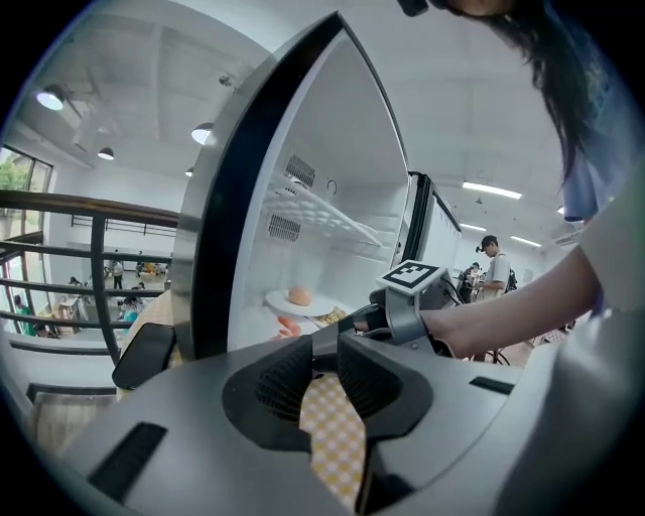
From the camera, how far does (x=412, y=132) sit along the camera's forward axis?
2163 millimetres

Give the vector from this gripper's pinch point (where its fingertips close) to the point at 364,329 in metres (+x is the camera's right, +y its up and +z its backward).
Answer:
(0.034, -0.022, -0.041)

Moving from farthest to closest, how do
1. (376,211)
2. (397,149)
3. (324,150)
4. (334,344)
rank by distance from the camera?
(376,211), (324,150), (397,149), (334,344)

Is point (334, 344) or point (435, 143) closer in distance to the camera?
point (334, 344)

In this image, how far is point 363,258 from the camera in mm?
413

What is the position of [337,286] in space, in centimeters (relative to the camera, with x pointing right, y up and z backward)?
(3.8, -8.5, -45.3)

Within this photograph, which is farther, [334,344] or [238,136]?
[334,344]

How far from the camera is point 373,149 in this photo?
278mm

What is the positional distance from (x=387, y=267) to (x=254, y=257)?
0.317 m

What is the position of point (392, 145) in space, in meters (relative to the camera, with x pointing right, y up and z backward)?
(0.137, 0.229, -0.251)

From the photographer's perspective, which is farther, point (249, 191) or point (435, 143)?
point (435, 143)

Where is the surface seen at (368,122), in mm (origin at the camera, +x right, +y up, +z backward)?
(76, 239, -208)

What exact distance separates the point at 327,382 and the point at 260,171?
30.5 centimetres

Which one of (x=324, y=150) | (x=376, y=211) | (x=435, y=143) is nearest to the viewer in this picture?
(x=324, y=150)

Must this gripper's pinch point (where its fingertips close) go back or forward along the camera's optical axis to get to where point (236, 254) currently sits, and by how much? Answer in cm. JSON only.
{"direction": "back", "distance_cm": 3.6}

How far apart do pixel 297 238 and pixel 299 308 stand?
175 mm

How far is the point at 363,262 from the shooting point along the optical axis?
0.413 m

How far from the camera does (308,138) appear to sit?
278mm

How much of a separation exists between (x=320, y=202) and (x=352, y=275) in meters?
0.296

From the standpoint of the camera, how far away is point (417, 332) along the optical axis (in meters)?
0.109

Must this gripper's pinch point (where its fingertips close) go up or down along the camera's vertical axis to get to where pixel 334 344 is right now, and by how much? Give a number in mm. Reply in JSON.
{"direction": "down", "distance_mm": 34}

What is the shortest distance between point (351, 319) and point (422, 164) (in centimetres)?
415.8

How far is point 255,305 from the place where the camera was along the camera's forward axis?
1.048 feet

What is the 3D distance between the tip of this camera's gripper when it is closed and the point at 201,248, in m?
0.101

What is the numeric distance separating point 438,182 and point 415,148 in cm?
126.9

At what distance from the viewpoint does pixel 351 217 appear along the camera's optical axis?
1.456 ft

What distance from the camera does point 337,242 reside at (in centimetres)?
46.2
